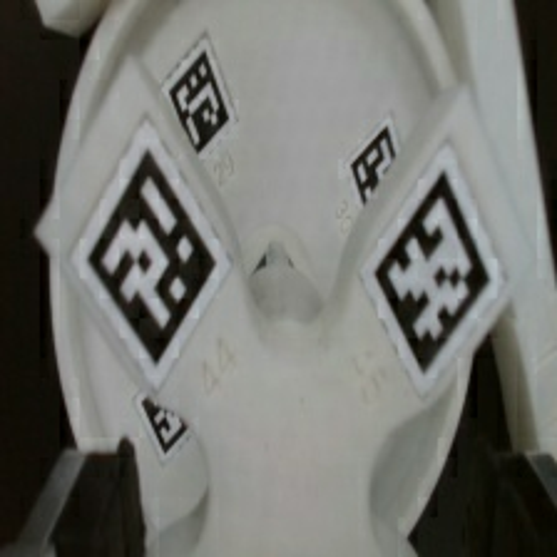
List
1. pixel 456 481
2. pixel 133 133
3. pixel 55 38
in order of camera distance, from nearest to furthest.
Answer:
pixel 133 133 → pixel 55 38 → pixel 456 481

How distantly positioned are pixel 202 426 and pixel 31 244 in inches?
5.73

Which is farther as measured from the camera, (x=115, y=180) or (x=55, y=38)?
(x=55, y=38)

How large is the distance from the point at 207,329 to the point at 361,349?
0.125 ft

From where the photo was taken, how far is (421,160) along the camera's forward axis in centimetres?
9.3

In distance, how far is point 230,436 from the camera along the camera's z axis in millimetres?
98

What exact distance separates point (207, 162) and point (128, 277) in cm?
9.9

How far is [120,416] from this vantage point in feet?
0.67

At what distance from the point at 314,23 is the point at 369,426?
0.12 m

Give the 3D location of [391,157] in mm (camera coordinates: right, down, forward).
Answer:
(55, -33, 197)

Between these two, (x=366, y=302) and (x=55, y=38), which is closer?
(x=366, y=302)

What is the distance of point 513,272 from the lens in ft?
0.33

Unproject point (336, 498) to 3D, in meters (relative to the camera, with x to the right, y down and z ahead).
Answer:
(0.014, 0.032, 0.101)

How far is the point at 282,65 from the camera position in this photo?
0.19 meters

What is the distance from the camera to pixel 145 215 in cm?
9.5

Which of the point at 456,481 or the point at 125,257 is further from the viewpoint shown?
the point at 456,481

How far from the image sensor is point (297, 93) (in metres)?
0.19

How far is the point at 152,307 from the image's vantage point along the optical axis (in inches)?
3.82

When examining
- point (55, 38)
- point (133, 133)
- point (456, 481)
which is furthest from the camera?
point (456, 481)

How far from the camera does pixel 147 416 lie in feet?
0.67

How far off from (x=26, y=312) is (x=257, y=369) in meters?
0.16

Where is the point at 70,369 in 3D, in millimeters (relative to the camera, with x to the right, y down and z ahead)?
(-102, 26, 190)
